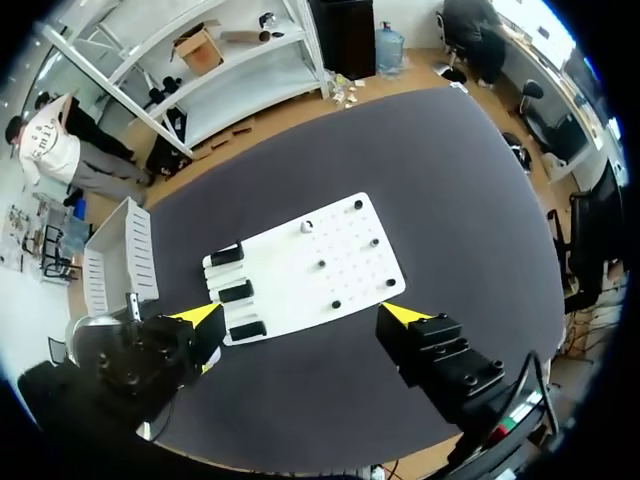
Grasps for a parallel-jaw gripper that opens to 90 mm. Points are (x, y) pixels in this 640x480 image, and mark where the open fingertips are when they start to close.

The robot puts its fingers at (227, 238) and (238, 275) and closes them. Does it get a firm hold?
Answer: Yes

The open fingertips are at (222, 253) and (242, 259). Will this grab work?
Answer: No

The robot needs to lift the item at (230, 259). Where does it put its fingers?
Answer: [[229, 244], [234, 268]]

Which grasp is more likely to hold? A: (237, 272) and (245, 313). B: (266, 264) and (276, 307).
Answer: A

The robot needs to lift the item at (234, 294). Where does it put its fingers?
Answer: [[238, 279], [245, 305]]

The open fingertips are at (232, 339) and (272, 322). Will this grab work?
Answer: Yes

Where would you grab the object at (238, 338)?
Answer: [[247, 316], [255, 342]]

